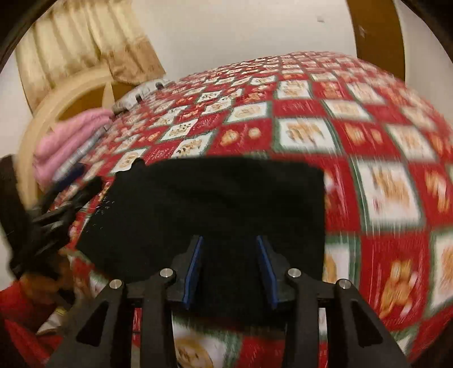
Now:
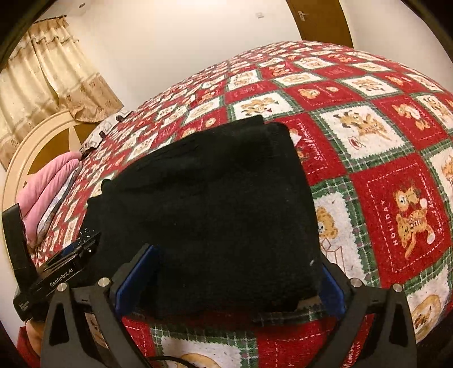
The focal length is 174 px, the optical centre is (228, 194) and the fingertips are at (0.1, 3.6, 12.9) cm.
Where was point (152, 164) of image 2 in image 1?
[195, 171]
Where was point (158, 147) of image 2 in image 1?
[197, 138]
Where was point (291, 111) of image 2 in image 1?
[333, 150]
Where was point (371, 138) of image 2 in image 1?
[393, 204]
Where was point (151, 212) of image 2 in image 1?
[185, 215]
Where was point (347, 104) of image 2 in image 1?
[385, 159]
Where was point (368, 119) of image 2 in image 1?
[397, 183]
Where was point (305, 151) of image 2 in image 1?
[333, 199]
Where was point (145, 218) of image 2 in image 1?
[178, 218]
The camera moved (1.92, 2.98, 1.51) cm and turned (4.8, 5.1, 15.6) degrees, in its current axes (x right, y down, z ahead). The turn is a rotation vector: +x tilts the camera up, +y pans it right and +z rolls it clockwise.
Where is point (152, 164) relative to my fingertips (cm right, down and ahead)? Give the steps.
Match in image 1: (195, 171)
Lens distortion: too large to triangulate
Depth by eye: about 14.5 cm
Right of the camera: about -6.8 cm
Down from the camera: about -2.8 cm
Offset = (right, down, depth) - fingertips = (-6.8, -2.8, 14.5) - (0.1, 3.6, 12.9) = (-6.9, -6.4, 1.6) cm
Between the fingers? no
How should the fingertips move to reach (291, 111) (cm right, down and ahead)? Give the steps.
Match in image 1: (333, 150)
Lens distortion: large, but it has little effect on this depth
Without the rotation = (333, 150) rotated by (-4.8, -5.1, -15.6) degrees = (299, 144)
Shift in y = 144 - 111 = 33 px
Pixels from centre = 144 - 194 = -50 px
Depth = (focal length * move down - pixels from centre * move ahead) / shift = (174 * 2.98 - (-50) * 1.51) / 33 = (518.52 - (-75.5)) / 33 = 594.02 / 33 = 18.0 cm
Right of the camera: about 7.5 cm
Down from the camera: about -9.9 cm
Offset = (right, down, depth) - fingertips = (7.5, -9.9, 18.0) - (0.1, 3.6, 12.9) = (7.4, -13.5, 5.1) cm
Between the fingers? no
